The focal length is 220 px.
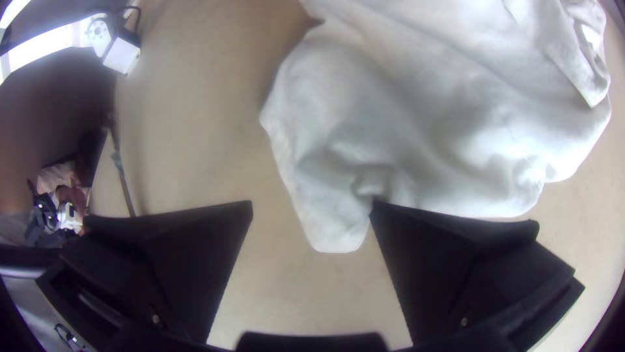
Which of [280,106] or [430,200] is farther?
[280,106]

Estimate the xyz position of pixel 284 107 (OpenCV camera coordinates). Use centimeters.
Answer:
(-1.8, -2.6, 13.9)

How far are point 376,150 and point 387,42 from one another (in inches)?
2.91

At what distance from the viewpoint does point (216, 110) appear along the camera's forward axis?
0.582 ft

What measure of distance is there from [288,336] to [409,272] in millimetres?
122

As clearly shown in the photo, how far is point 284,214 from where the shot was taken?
14.3 centimetres

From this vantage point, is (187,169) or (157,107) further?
(157,107)

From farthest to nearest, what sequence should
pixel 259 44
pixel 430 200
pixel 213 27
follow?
pixel 213 27
pixel 259 44
pixel 430 200

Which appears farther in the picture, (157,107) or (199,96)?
(157,107)

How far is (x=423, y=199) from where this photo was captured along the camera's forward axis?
109mm

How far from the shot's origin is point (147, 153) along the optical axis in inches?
8.28

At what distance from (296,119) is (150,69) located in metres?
0.267

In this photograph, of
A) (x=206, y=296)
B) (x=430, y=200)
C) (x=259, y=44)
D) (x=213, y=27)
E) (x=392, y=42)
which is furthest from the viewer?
(x=213, y=27)

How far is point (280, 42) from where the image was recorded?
0.545ft

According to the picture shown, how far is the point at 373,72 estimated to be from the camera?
0.431 feet

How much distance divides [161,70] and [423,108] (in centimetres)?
29.3

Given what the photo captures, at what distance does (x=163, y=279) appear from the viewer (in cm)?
4.5

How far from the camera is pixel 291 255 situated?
0.137m

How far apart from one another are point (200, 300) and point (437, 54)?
0.179 metres

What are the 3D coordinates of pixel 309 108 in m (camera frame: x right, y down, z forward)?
(-0.002, -0.025, 0.133)

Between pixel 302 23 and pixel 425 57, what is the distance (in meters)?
0.101

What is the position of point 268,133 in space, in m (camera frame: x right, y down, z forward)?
(-0.031, -0.011, 0.152)

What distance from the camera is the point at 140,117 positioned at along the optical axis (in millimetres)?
230
